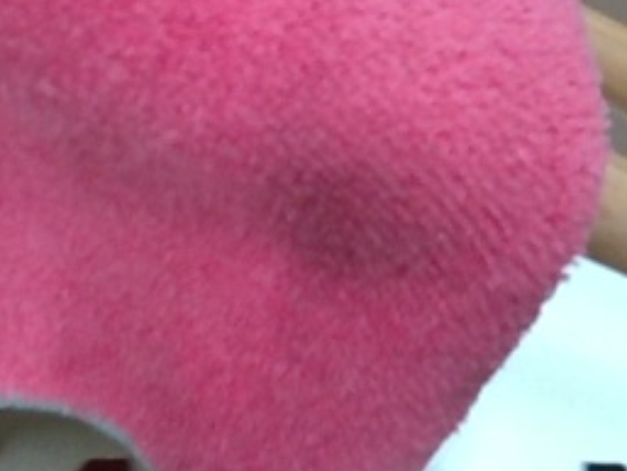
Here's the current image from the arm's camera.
Input: Can you tell how far the cloth @ (169, 30) is from the camera? No need to be exact.
Output: About 4 inches.
Input: Which is closer to where the photo was taken from, the surface at (515, 220) or the surface at (254, 357)?
Output: The surface at (515, 220).
Input: Range to the surface at (286, 128)? No need to be exact.
Output: About 4 inches.
Input: What depth does the camera see the surface at (257, 10) at? No need to be exact.
Output: About 4 inches.
Input: If you stretched a string from the surface at (254, 357) straight to the cloth @ (169, 30), how long would it be? No need to be exact.
Output: About 2 inches.
Input: If I'm looking through this camera, how far away is the surface at (137, 377)? No need to be exact.
Output: About 6 inches.
Input: what is distance of the surface at (389, 10) to the camera
No need to be exact.
Output: About 4 inches.
